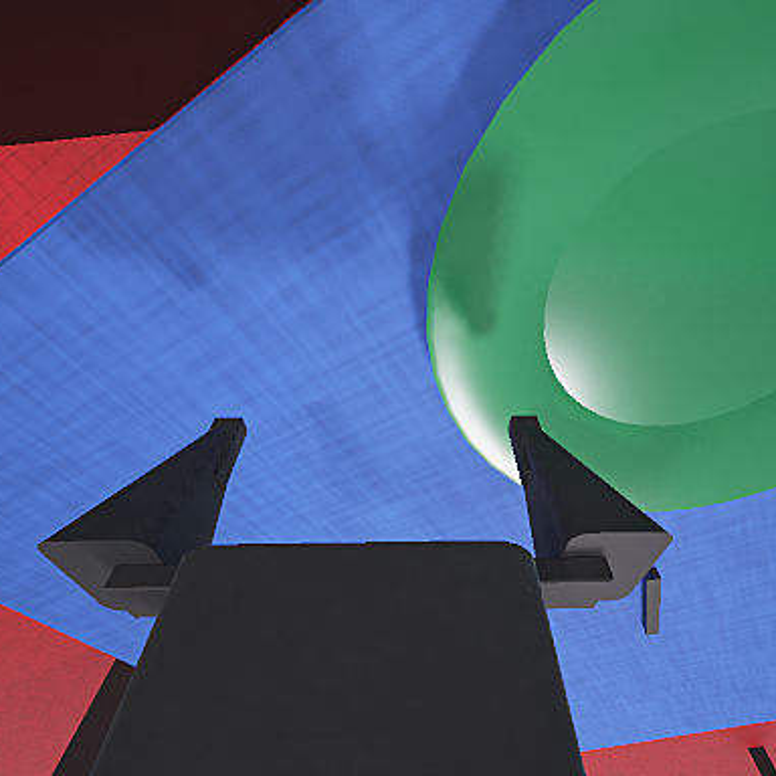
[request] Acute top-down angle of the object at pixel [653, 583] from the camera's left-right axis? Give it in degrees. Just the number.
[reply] 71
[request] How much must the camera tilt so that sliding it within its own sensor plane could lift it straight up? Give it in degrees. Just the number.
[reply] 55
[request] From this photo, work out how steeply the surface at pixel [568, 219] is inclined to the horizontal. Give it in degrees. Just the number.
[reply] 20
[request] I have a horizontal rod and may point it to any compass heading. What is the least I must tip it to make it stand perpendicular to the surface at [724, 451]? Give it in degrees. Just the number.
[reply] 74
